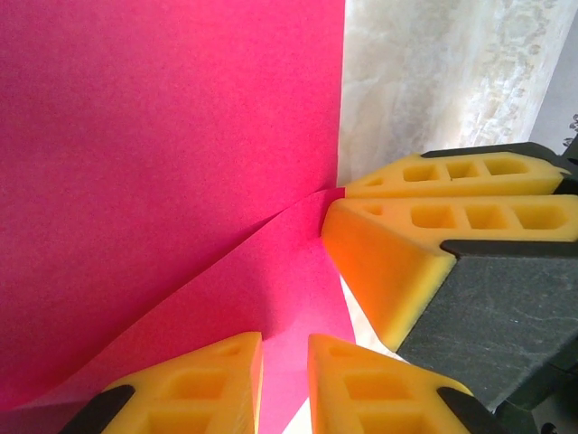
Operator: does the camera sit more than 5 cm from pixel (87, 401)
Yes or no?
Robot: yes
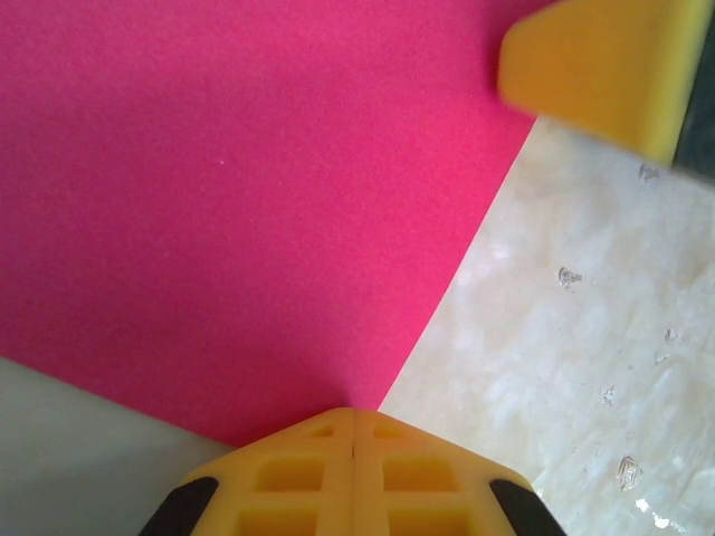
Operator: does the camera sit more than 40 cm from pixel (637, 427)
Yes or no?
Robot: no
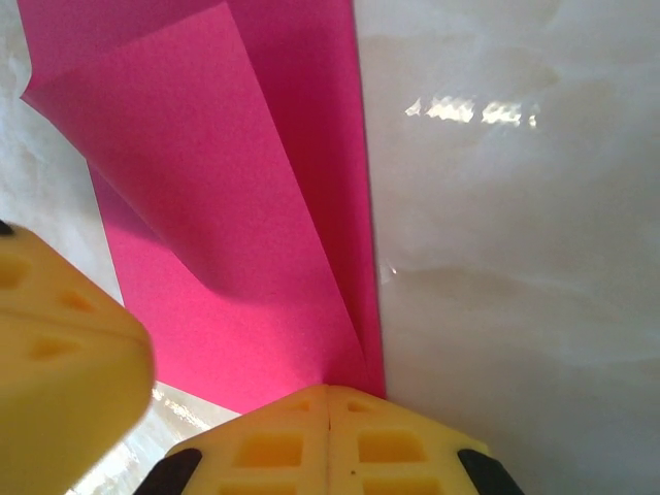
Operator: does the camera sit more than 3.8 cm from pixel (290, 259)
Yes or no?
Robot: yes
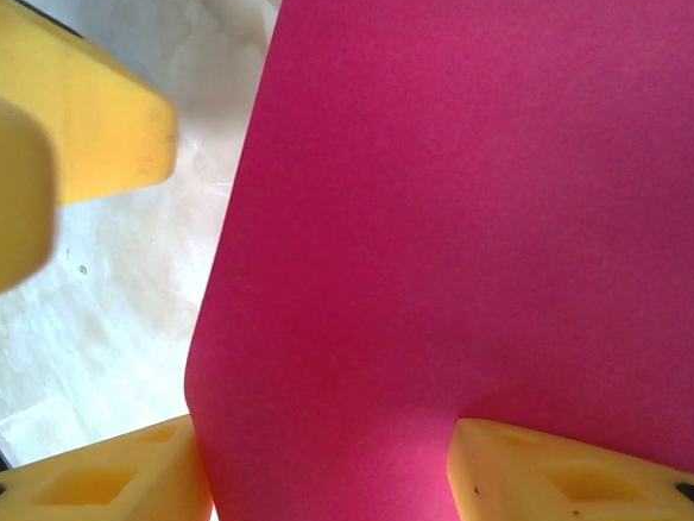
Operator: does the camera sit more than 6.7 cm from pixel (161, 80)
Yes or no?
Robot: yes
